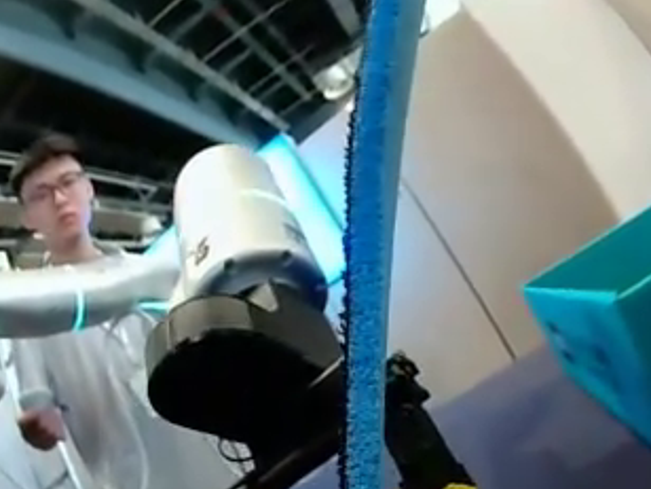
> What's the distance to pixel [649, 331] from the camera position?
21.9 centimeters.
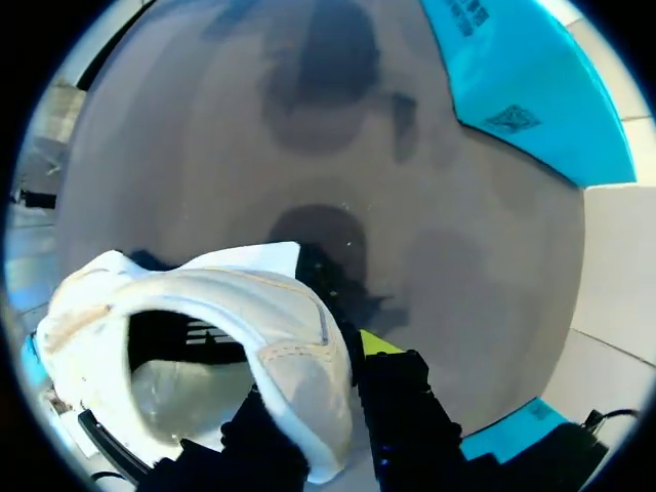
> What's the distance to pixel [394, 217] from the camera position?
15.4 centimeters.
